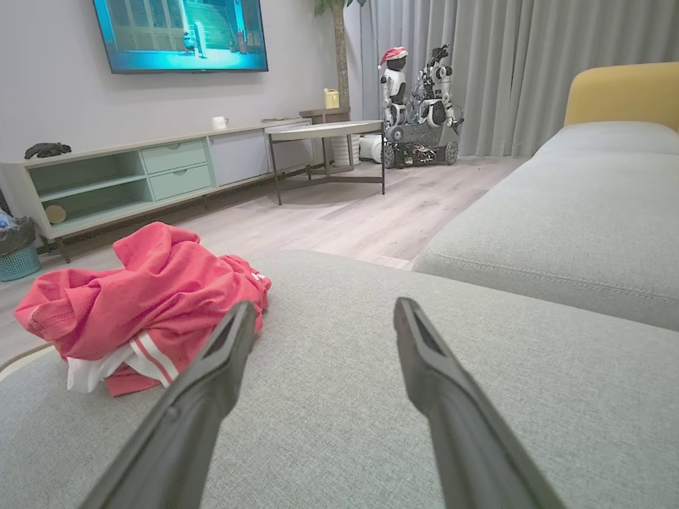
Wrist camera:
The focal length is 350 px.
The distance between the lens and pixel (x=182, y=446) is 2 inches.
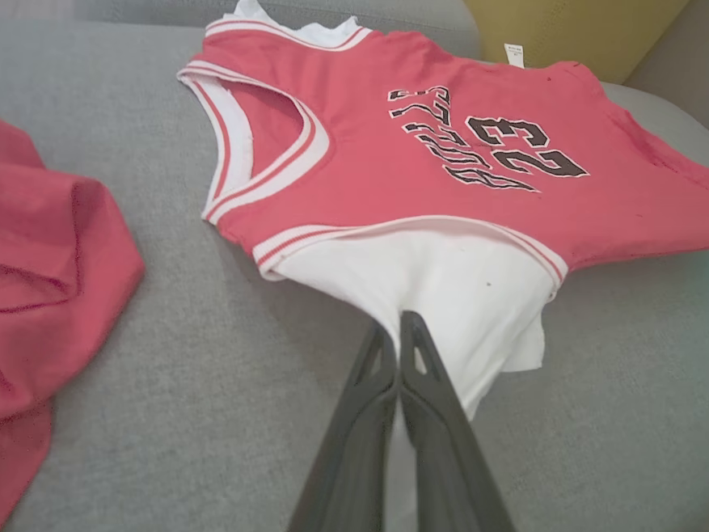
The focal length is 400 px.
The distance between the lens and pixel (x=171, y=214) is 9 inches.
